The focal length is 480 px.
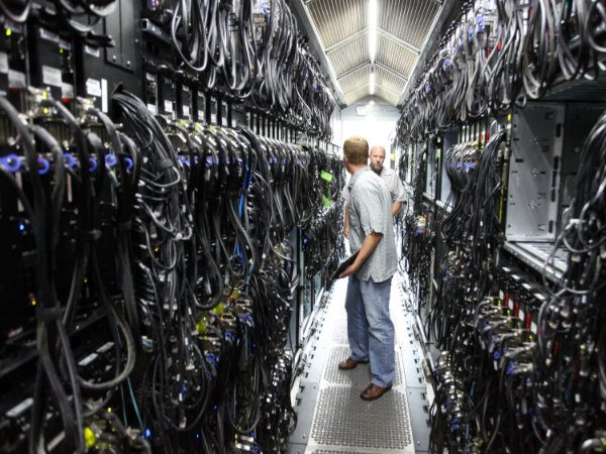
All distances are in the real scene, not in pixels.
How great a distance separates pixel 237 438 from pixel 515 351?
169 cm

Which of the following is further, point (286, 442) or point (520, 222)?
point (286, 442)

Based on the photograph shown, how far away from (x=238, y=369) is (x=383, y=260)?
162 cm

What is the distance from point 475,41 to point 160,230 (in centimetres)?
249

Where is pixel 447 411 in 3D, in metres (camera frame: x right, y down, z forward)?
(0.96, 1.22, 3.07)

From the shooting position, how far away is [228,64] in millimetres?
2700

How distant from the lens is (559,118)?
2456 mm

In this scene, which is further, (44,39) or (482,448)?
(482,448)

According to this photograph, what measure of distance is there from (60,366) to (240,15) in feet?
7.14

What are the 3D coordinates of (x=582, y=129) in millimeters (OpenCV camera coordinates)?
(1517, -530, 2476)

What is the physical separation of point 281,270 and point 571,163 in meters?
2.11

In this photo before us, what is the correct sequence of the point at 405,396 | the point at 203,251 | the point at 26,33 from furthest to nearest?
the point at 405,396 > the point at 203,251 > the point at 26,33

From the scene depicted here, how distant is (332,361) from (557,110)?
3.37 m

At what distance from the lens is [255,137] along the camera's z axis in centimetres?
283

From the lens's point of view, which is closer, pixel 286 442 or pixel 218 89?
pixel 218 89

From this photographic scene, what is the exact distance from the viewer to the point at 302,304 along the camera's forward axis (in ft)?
17.4

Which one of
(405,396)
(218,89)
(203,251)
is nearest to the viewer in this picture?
(203,251)

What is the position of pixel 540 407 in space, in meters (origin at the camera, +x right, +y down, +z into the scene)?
(0.88, 0.66, 1.69)

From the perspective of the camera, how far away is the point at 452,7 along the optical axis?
4622 millimetres

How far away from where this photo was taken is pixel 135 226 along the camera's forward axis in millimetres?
1738

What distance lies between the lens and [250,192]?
118 inches

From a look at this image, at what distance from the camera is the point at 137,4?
6.13 feet

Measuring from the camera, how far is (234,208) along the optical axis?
8.22 feet
